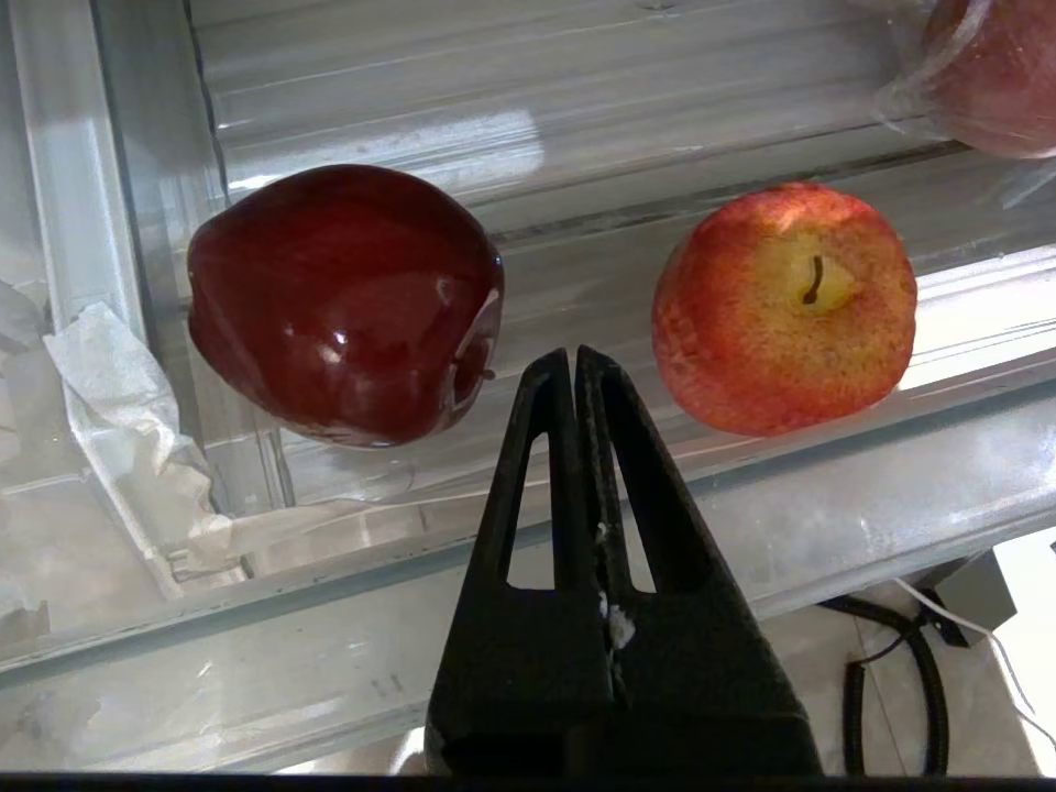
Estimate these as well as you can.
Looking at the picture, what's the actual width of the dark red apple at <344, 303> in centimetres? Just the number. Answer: 8.5
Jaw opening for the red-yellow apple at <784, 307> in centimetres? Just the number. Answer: 7.2
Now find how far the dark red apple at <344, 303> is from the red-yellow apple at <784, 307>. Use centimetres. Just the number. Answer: 11.4
